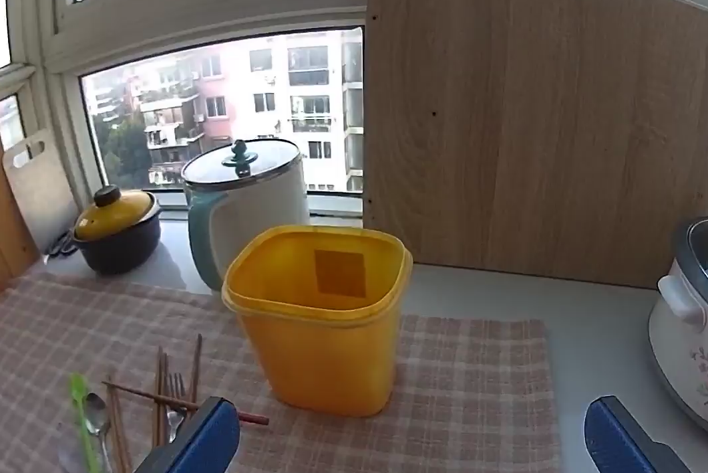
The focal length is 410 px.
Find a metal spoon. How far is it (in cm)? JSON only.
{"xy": [95, 413], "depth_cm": 33.1}
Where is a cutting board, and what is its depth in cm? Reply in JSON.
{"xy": [548, 118], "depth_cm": 45.6}
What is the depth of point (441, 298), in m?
0.517
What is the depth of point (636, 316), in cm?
48.9
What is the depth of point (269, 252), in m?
0.363
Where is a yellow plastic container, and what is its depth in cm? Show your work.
Pixel: (314, 296)
Edges: (295, 406), (325, 226)
Size in pixels = sqrt((325 - 295)^2 + (406 - 226)^2) = 182 px
Physical size ≈ 17.0 cm
Depth = focal length * physical size / size in pixels = 410 * 17.0 / 182 = 38.3 cm
